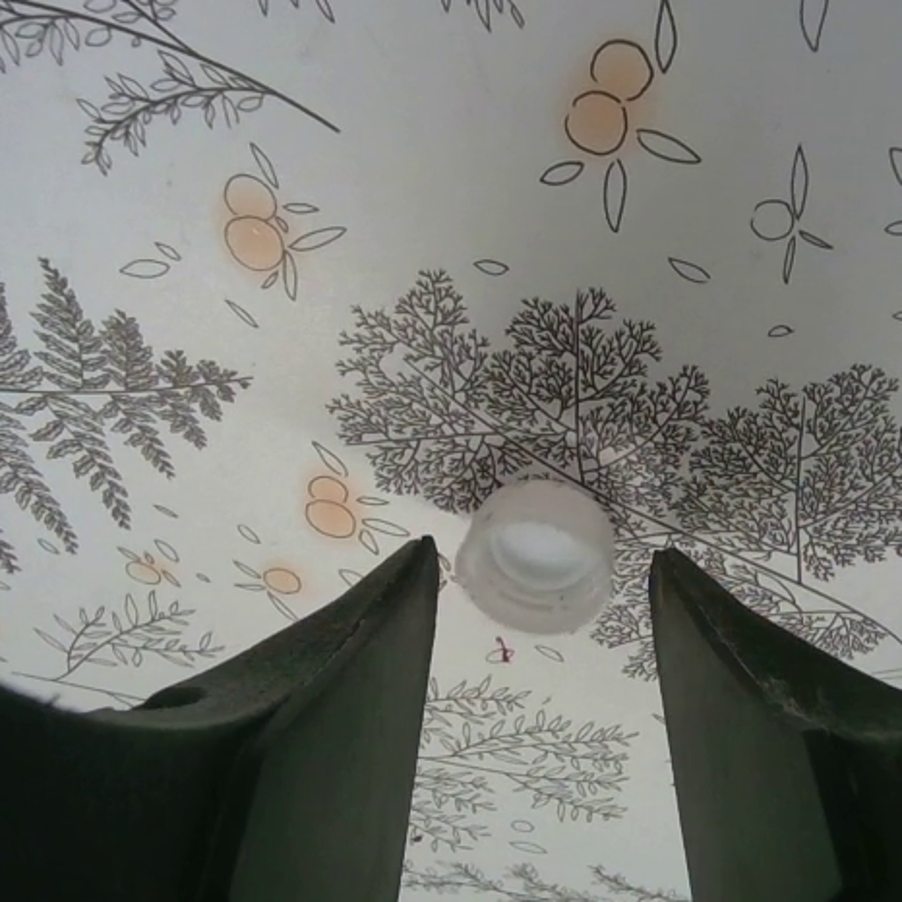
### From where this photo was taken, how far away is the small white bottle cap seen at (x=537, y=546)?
15.0 cm

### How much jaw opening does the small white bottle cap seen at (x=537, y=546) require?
3.2 cm

